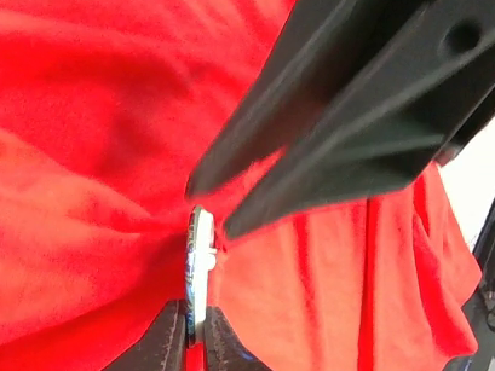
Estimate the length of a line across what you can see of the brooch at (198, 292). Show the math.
Real size: about 3.6 cm
Endpoints: (196, 340), (204, 210)
Apparent size = sqrt((204 - 196)^2 + (340 - 210)^2) = 130 px
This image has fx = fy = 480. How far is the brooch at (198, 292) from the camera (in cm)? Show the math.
Distance from the camera = focal length * real size / apparent size = 480 * 3.6 / 130 = 13.3 cm
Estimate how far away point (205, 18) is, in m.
0.25
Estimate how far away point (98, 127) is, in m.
0.21
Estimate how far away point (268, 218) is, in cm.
14.5
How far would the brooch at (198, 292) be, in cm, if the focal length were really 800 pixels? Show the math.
Distance from the camera = focal length * real size / apparent size = 800 * 3.6 / 130 = 22.2 cm
